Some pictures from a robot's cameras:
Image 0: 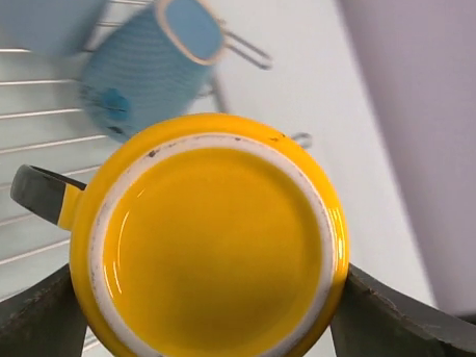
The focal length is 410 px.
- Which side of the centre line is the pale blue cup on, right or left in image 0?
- Left
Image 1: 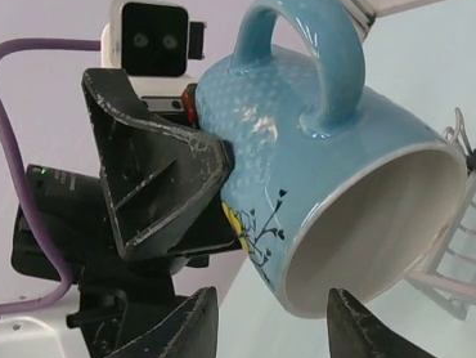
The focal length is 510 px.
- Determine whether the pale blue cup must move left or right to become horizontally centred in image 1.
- Left
